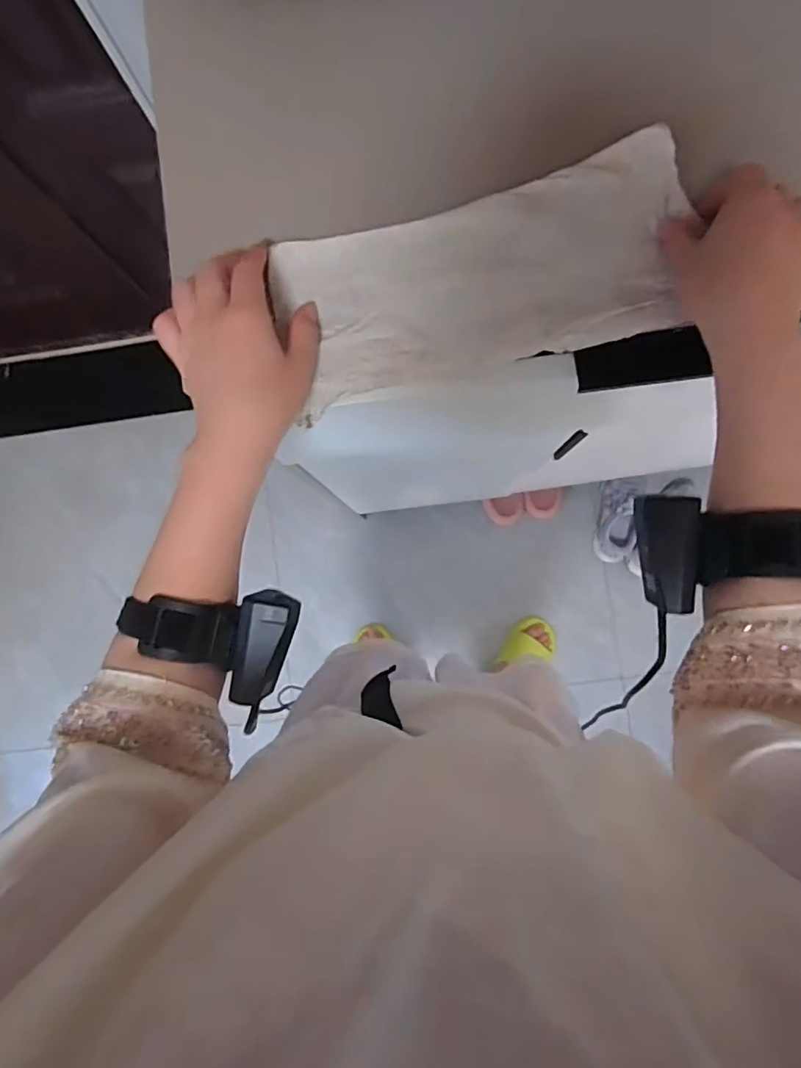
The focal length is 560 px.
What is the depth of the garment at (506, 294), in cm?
39.5
